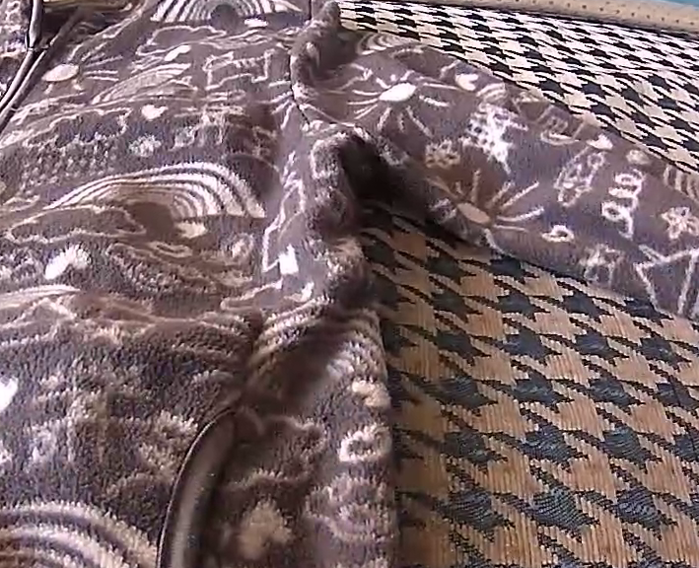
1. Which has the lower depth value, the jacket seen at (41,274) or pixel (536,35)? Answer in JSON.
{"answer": "jacket seen at (41,274)"}
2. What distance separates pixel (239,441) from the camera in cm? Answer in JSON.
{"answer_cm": 18.5}
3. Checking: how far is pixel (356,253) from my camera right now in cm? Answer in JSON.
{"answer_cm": 24.1}
